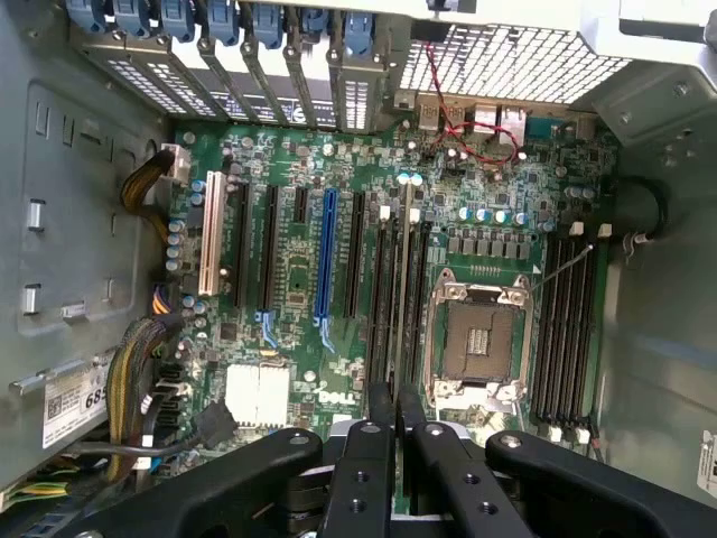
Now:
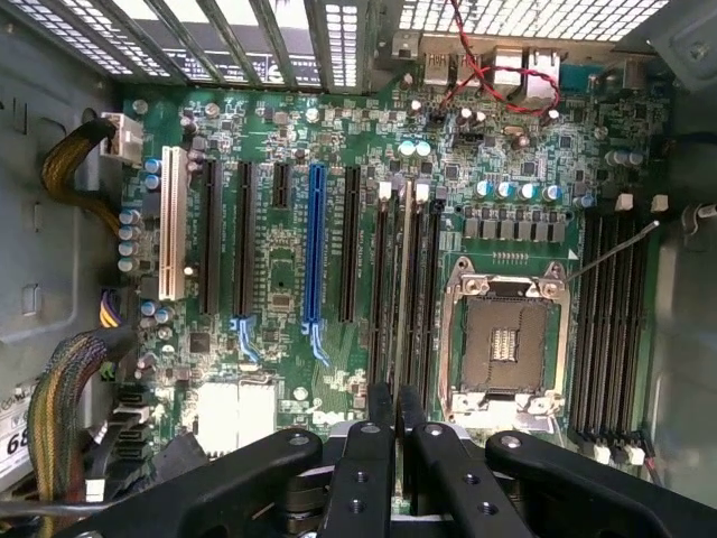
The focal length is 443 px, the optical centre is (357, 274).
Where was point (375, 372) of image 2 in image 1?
[372, 361]
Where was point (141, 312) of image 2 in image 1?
[182, 304]
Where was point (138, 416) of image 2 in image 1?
[176, 389]
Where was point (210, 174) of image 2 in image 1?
[244, 194]
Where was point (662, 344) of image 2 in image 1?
[608, 345]
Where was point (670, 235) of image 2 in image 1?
[615, 256]
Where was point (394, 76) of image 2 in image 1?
[396, 120]
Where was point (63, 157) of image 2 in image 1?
[140, 181]
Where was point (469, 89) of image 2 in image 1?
[455, 134]
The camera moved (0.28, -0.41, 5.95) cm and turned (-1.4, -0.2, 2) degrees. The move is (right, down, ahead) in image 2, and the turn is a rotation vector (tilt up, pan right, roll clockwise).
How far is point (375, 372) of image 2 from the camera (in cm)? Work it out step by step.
Same point in image 1: (372, 361)
Lens distortion: small
Corrected for the turn = (372, 361) rotated by (1.4, 0.2, -2) degrees = (376, 349)
Disparity in y = 349 − 372 = -23 px
Pixels from centre = 349 − 274 = 75 px
Depth = (focal length × move down − pixels from centre × move ahead) ÷ disparity = (443 × (-0.41) − 75 × 5.95) ÷ (-23) = (-181.63 − 446.25) ÷ (-23) = -627.88 ÷ (-23) = 27.3 cm
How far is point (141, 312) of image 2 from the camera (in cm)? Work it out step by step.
Same point in image 1: (182, 304)
Lens distortion: small
Corrected for the turn = (182, 304) rotated by (1.4, 0.2, -2) degrees = (185, 299)
Disparity in x = 185 − 141 = 44 px
Pixels from centre = 185 − 357 = -172 px
Depth = (focal length × move right − pixels from centre × move ahead) ÷ disparity = (443 × 0.28 − (-172) × 5.95) ÷ 44 = (124.04 − (-1023.4)) ÷ 44 = 1147.44 ÷ 44 = 26.1 cm
